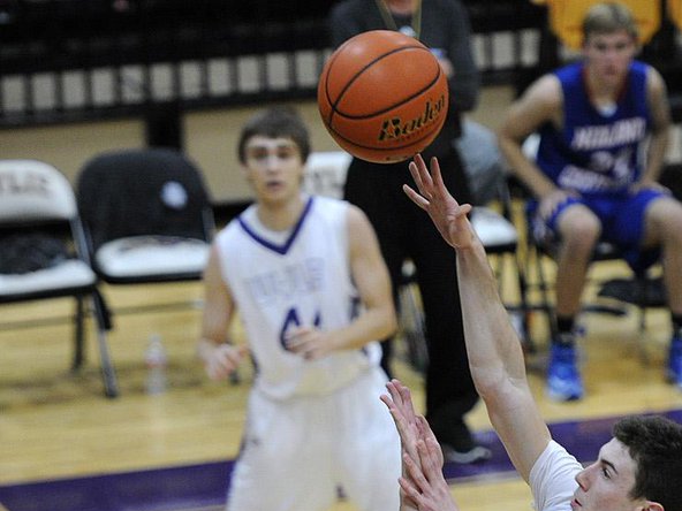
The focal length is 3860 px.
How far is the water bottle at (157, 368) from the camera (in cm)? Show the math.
Edges: (156, 334), (155, 395)
Real span ≈ 36.7 cm
Apparent span = √((156 - 155)² + (395 - 334)²) = 61 px
Depth = focal length × real span / apparent span = 3860 × 36.7 / 61 = 2322.3 cm
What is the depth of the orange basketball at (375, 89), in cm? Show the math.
Edges: (383, 31), (383, 164)
Real span ≈ 29.9 cm
Apparent span = 164 - 31 = 133 px
Depth = focal length × real span / apparent span = 3860 × 29.9 / 133 = 867.8 cm
